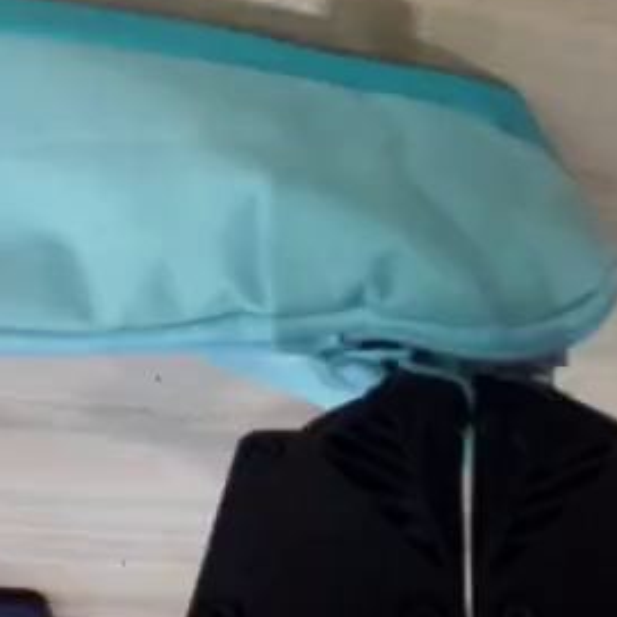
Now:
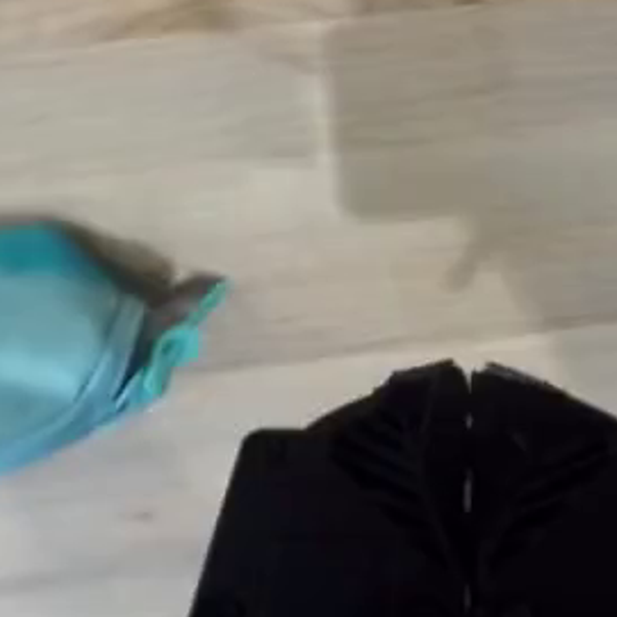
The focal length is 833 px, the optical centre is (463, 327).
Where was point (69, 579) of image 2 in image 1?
hidden
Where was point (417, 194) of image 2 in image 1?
out of view
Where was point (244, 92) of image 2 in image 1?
out of view
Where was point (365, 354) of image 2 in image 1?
out of view
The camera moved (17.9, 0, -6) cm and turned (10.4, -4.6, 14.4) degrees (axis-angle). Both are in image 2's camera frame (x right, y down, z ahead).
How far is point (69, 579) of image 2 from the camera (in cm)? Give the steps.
In image 1: hidden, so can't triangulate
Estimated depth ~ 39.7 cm
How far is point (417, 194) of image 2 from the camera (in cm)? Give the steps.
In image 1: out of view, so can't triangulate
Estimated depth ~ 31.4 cm
